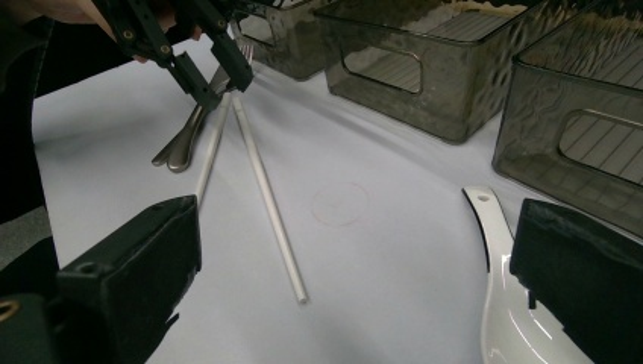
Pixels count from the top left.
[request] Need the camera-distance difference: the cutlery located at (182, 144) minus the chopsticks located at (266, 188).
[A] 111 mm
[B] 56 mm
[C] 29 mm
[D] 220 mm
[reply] B
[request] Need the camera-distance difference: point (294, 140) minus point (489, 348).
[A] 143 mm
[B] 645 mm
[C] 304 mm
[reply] A
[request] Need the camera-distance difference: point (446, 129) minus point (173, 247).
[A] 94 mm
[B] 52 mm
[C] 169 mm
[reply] C
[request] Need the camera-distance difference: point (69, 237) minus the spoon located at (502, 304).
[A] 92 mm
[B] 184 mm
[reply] A
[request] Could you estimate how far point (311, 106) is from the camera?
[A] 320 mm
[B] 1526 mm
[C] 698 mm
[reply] A
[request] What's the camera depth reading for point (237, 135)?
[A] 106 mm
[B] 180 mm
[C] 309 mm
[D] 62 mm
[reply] C
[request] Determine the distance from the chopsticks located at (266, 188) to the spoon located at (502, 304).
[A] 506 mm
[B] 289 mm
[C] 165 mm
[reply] C
